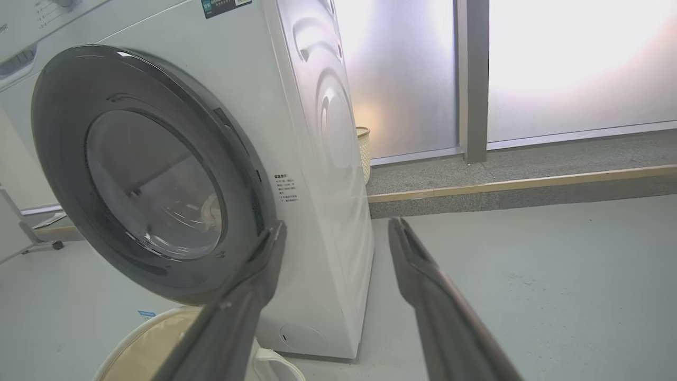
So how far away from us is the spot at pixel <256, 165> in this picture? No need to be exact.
roughly 41 centimeters

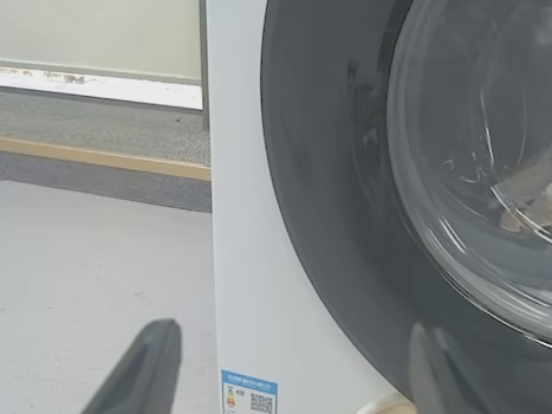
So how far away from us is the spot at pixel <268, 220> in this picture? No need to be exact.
roughly 57 centimeters

